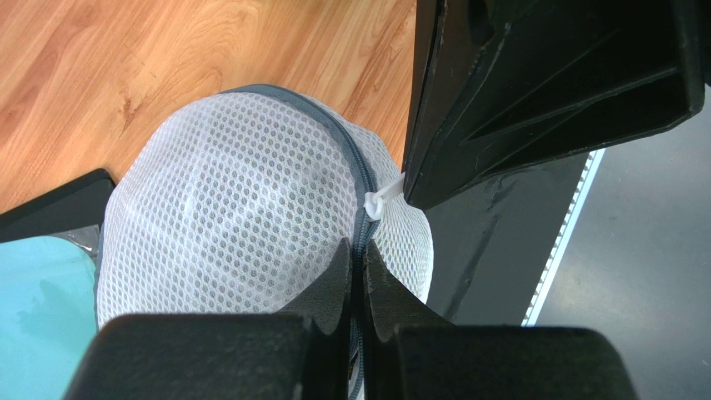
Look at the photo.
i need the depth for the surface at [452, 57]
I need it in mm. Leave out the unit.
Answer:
74
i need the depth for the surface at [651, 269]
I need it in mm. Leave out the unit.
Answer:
327
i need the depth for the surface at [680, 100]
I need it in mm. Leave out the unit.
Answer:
83
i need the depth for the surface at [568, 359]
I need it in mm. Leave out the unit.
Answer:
31
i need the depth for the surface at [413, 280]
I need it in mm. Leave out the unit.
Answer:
157
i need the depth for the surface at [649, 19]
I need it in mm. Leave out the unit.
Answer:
66
